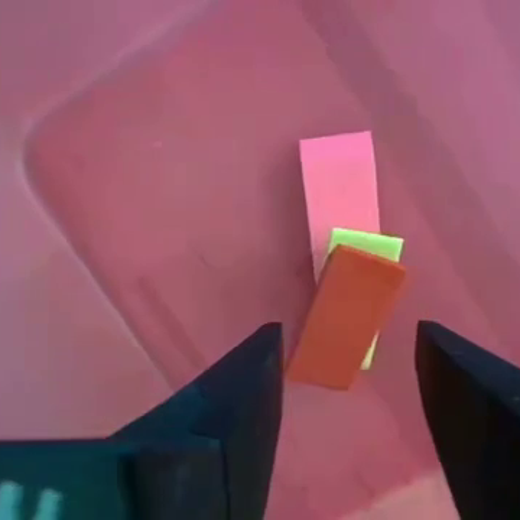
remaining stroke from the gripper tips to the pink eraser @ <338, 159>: 45 mm
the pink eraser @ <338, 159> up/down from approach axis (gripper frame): 35 mm up
